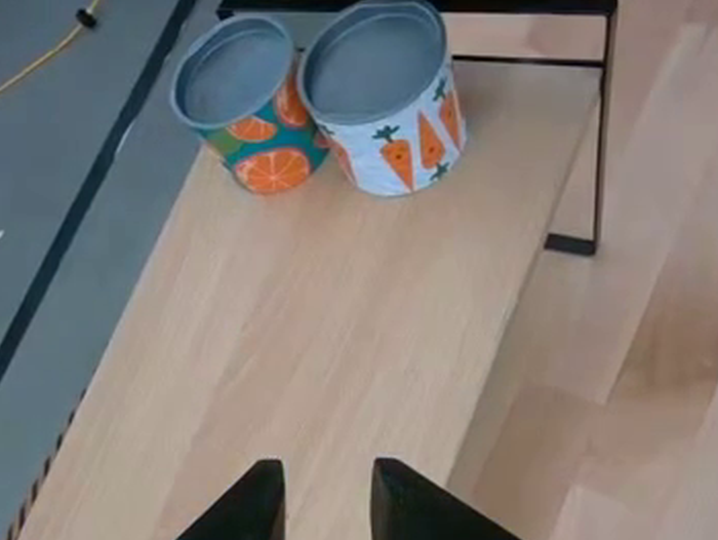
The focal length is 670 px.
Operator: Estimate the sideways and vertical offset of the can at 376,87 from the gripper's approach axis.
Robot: Right by 3.7 cm, then up by 7.1 cm.
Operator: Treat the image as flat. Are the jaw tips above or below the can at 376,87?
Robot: Below.
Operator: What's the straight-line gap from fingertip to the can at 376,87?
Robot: 22.2 cm.
